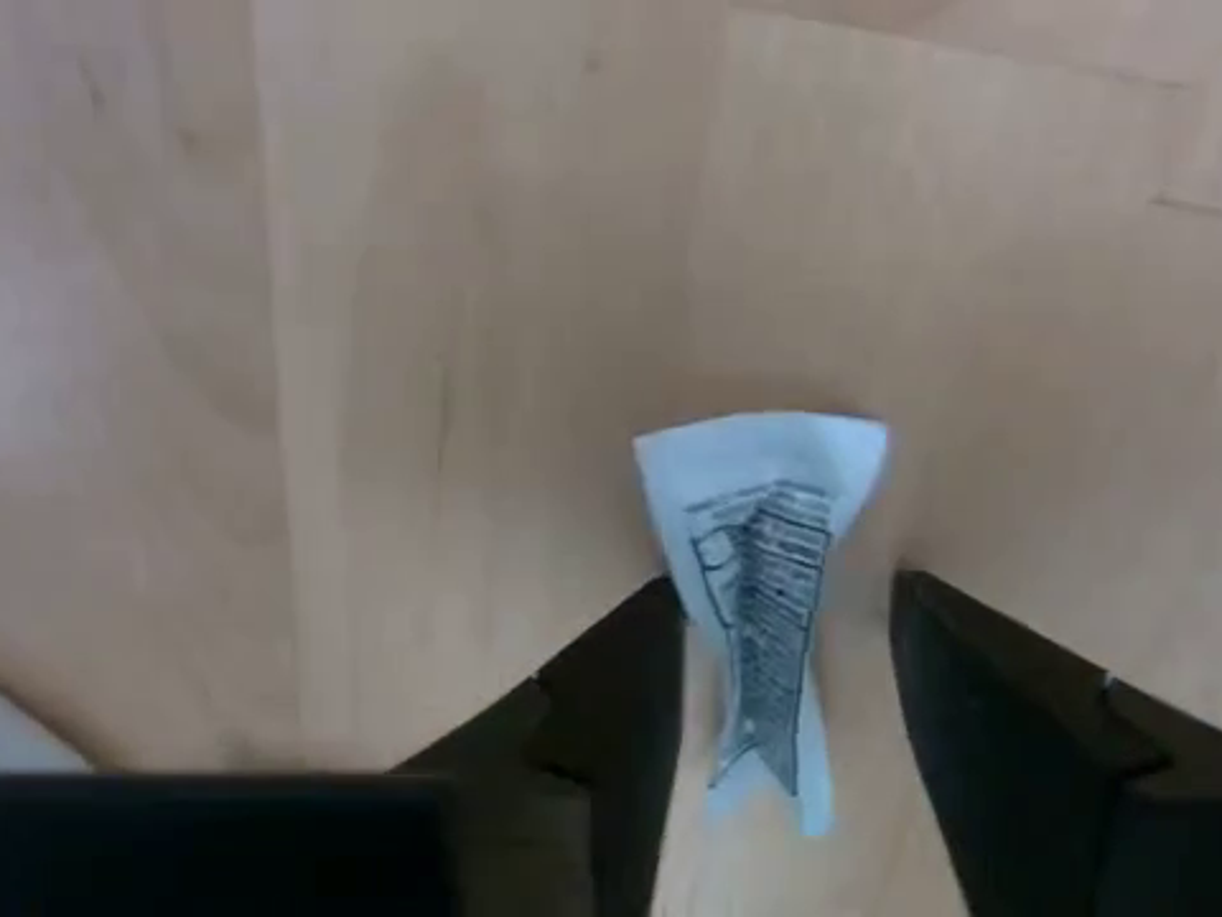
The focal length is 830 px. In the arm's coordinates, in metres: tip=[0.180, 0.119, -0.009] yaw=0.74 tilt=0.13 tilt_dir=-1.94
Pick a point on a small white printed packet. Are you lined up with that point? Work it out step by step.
Small white printed packet: at (765, 599)
Where the gripper would land: (785, 602)
Error right in the image ≈ -0.002 m
Error up in the image ≈ 0.003 m
Image right, in the arm's axes = (cos(yaw), sin(yaw)) = (cos(0.74), sin(0.74)) = (0.738, 0.674)
Image up, in the arm's axes = (-sin(yaw), cos(yaw)) = (-0.674, 0.738)
Move = error right · image right + error up · image up = -0.002 · (0.738, 0.674) + 0.003 · (-0.674, 0.738) = (-0.003, 0.001) m
New position = tip + move = (0.180, 0.119) + (-0.003, 0.001) = (0.177, 0.120) m
Length of the move = √((-0.003)² + 0.001²) = 0.003 m
Lined up (within 0.02 m)? 0.003 < 0.02, so yes
